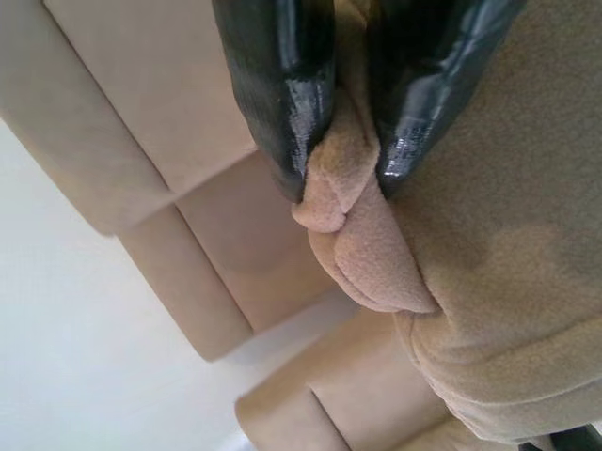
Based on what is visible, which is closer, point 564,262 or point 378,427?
point 564,262

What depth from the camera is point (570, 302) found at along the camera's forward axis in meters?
0.100

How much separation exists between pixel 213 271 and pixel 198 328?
0.475ft

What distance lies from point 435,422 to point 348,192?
1204 mm

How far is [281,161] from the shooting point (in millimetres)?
73

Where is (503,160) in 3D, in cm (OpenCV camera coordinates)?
(4.9, -1.5, 9.2)

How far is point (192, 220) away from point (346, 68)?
805mm

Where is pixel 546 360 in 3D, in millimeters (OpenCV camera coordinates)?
(69, 39, 107)

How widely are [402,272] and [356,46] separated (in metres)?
0.058

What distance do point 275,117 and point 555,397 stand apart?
12.1cm

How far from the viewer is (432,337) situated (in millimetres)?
114

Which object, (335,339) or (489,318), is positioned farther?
(335,339)

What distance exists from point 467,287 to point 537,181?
3.1 centimetres

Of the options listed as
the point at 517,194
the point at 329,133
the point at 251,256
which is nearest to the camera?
the point at 329,133

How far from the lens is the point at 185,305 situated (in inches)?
34.48

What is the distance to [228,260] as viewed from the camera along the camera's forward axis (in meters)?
0.867

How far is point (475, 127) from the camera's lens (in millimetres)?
91

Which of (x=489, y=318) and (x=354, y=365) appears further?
(x=354, y=365)

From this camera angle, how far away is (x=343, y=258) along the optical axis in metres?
0.093

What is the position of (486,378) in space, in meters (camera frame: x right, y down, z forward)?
(0.056, 0.047, 0.113)

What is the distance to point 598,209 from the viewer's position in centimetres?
9.1

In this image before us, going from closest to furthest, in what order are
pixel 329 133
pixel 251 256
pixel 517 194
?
pixel 329 133 → pixel 517 194 → pixel 251 256

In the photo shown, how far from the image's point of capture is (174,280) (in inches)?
33.81
